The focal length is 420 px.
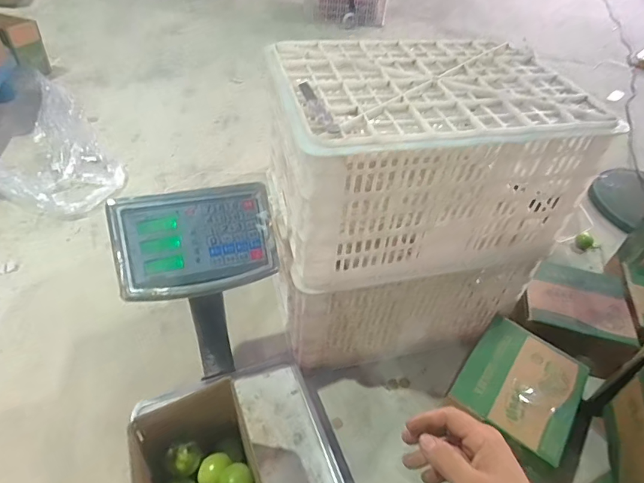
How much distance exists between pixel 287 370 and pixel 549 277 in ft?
2.100

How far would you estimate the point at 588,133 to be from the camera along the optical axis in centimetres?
59.7

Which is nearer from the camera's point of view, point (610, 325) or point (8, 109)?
point (610, 325)

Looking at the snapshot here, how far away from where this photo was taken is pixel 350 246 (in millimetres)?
662

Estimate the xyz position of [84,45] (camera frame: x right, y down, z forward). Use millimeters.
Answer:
(-1015, -841, 1854)

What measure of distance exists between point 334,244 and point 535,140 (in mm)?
326

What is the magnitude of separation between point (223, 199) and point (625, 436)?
0.707m

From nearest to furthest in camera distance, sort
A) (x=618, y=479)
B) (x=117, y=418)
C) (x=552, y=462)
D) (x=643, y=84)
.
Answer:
(x=618, y=479)
(x=552, y=462)
(x=117, y=418)
(x=643, y=84)

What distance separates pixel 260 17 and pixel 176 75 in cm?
76.7

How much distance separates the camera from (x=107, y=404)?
0.808 meters

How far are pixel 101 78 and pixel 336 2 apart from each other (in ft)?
4.000

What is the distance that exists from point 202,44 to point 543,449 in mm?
2031

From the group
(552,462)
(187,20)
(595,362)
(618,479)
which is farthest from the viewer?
(187,20)

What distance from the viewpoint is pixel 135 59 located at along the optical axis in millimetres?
1828

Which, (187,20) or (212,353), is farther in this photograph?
(187,20)

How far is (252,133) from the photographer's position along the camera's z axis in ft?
4.811

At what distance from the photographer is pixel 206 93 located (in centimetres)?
168.7

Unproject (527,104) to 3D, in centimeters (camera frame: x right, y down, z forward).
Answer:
(31.2, -20.8, 63.1)

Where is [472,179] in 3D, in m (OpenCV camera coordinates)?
(0.229, -0.094, 0.631)

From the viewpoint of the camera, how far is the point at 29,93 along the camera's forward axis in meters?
1.505

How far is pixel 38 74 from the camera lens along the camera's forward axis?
155.6 centimetres

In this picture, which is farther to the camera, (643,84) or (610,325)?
(643,84)

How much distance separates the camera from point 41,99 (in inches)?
59.16
